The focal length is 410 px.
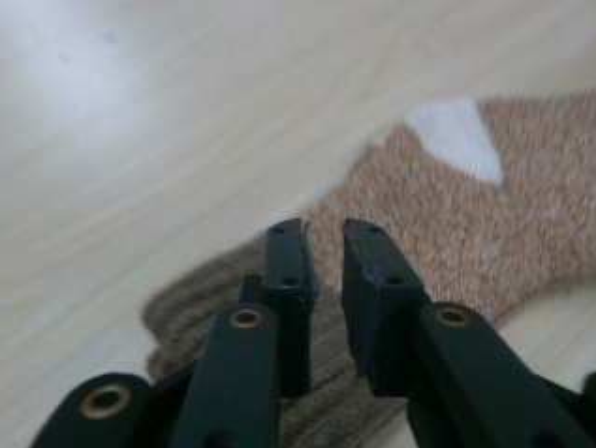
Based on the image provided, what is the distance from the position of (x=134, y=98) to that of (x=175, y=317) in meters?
0.141

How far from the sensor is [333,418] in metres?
0.155

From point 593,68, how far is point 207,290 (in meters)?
0.260

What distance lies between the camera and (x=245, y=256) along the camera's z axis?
192 millimetres

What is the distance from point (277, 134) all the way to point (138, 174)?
79 mm

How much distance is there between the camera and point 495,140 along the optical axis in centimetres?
22.4

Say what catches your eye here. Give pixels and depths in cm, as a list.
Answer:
- sock (553,213): 20.3 cm

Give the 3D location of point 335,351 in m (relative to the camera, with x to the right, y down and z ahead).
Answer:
(0.016, 0.053, 0.169)

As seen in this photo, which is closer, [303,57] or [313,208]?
[313,208]

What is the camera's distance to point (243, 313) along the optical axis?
0.244ft

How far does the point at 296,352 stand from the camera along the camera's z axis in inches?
3.13

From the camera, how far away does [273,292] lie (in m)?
0.078

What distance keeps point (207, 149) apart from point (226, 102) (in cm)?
3.6

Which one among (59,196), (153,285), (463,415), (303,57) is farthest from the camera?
(303,57)

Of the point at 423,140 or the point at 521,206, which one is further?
the point at 423,140

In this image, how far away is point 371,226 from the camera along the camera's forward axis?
0.113 m

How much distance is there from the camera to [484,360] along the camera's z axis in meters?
0.060

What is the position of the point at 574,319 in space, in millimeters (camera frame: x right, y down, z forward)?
(121, 41, 178)
